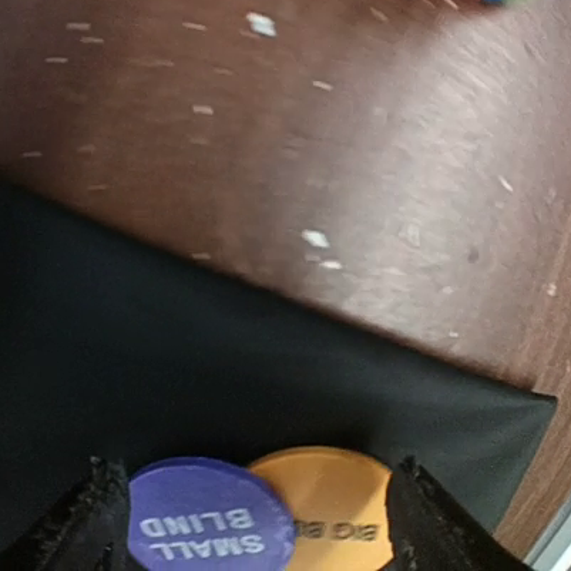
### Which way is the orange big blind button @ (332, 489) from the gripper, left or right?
right

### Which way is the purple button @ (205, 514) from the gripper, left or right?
left

